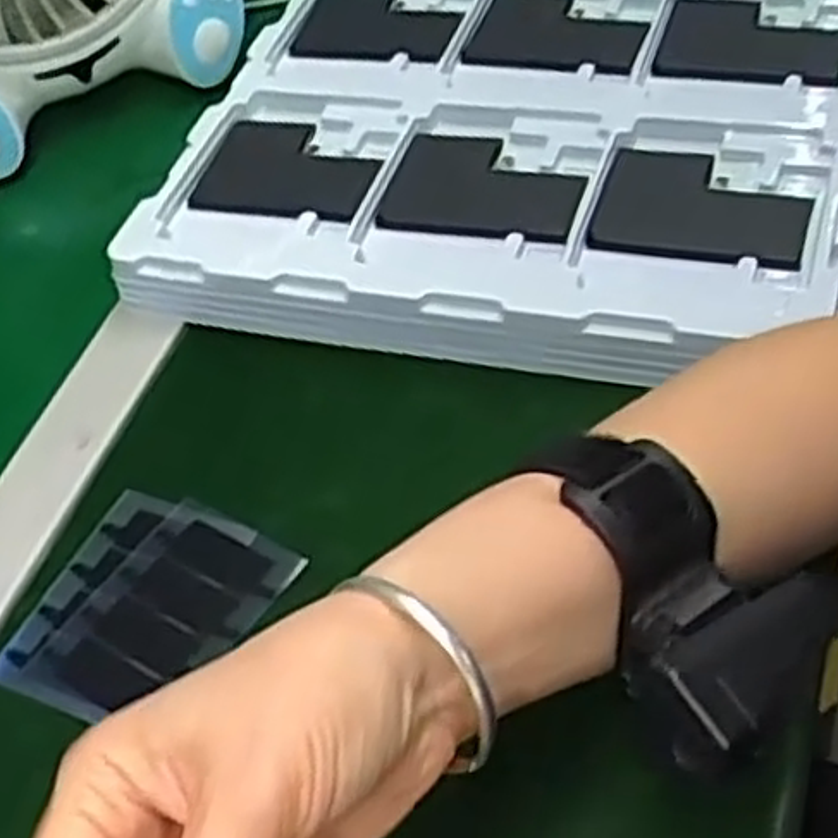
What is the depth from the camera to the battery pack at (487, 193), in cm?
53.4
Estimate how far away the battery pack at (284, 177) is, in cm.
55.9
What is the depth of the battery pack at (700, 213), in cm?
50.6
